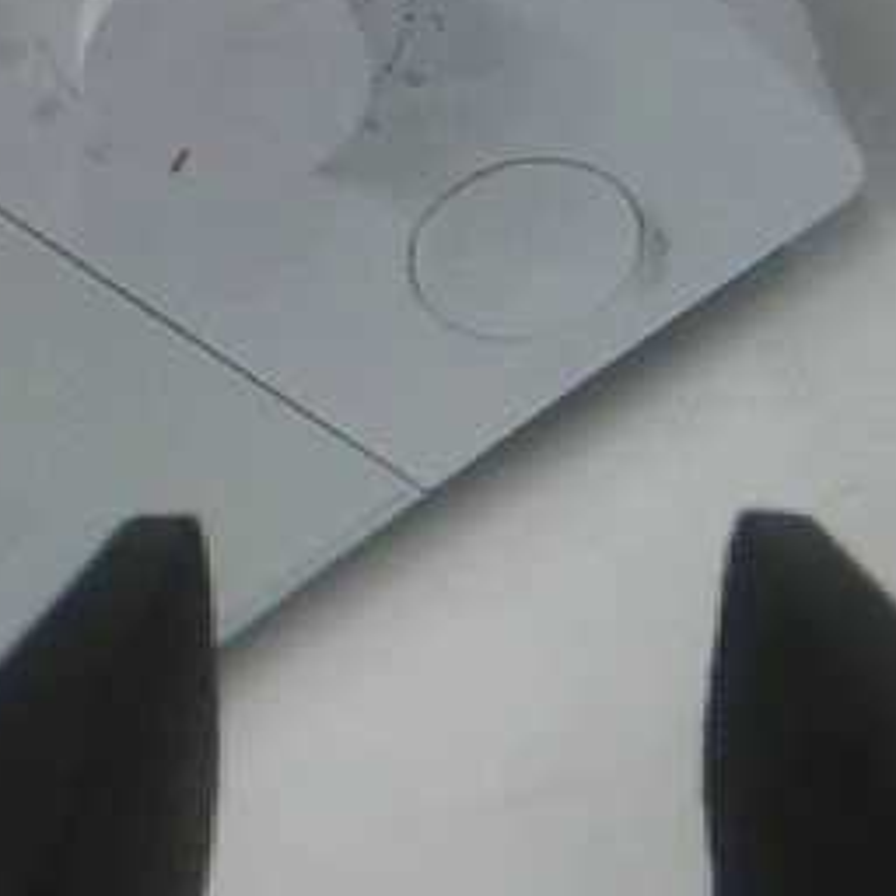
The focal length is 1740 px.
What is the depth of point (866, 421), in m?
0.261
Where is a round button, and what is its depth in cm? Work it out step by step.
Position in the image: (526, 246)
Opposite edges: (424, 299), (630, 196)
Apparent span = √((630 − 424)² + (299 − 196)²) = 230 px
Real span ≈ 3.5 cm
Depth = focal length × real span / apparent span = 1740 × 3.5 / 230 = 26.5 cm
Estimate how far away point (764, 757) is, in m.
0.104
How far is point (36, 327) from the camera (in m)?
0.259
